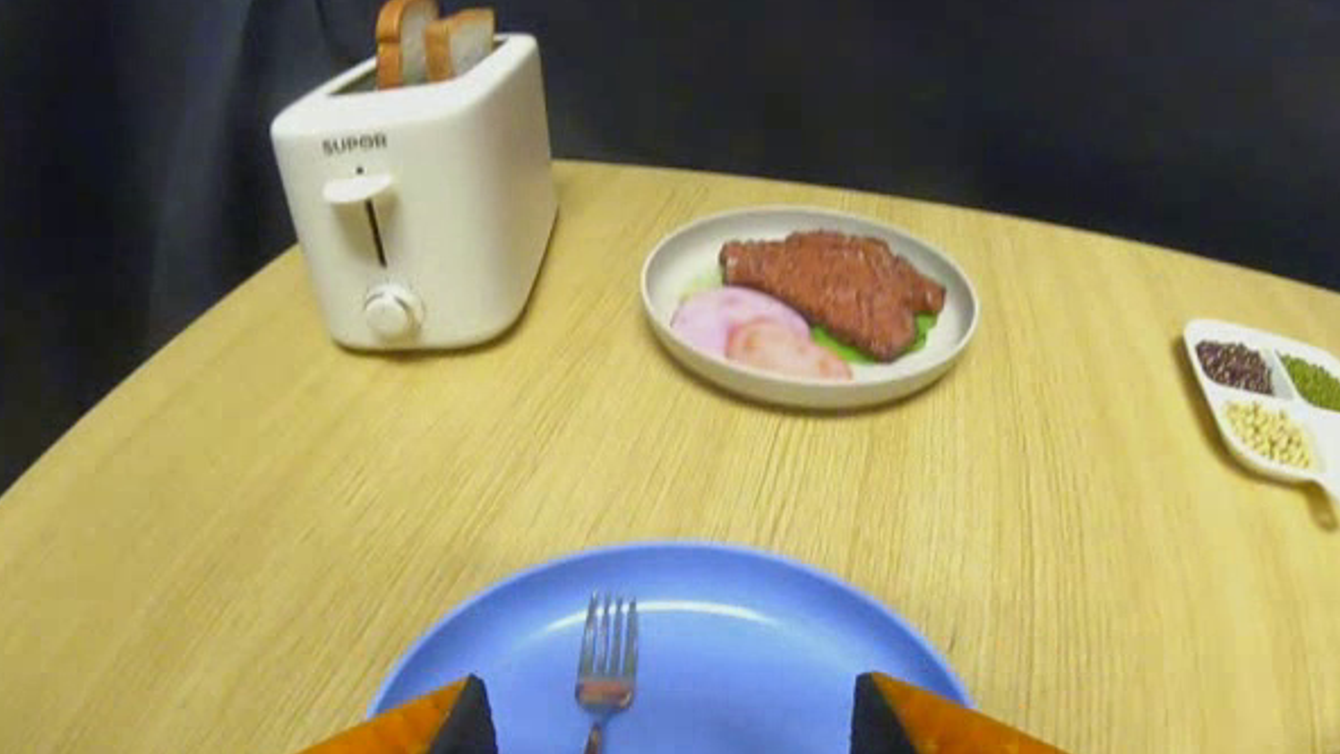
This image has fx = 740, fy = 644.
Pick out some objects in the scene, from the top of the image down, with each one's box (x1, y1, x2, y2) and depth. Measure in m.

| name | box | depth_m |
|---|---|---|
| bread slice | [423, 7, 496, 82] | 0.363 |
| white toaster | [272, 34, 557, 351] | 0.353 |
| small white dish | [641, 206, 978, 410] | 0.485 |
| cooked steak | [720, 231, 944, 362] | 0.428 |

